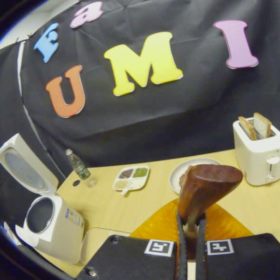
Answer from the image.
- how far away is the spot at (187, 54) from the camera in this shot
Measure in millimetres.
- 582 millimetres.
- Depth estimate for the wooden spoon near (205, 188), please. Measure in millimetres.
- 70 millimetres.
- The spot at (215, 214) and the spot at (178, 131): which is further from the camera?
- The spot at (178, 131).
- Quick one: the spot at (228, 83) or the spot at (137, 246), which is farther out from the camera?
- The spot at (228, 83).
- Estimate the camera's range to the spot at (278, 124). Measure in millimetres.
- 538 millimetres.
